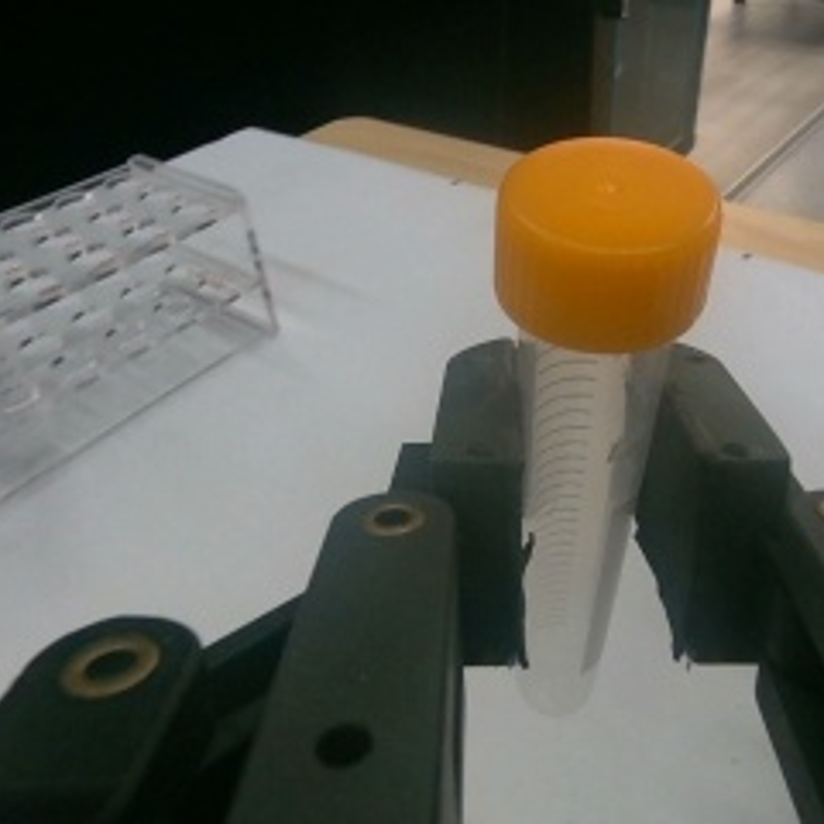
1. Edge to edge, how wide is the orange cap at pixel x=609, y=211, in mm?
17 mm
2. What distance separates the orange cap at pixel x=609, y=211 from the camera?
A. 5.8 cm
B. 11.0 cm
A. 5.8 cm
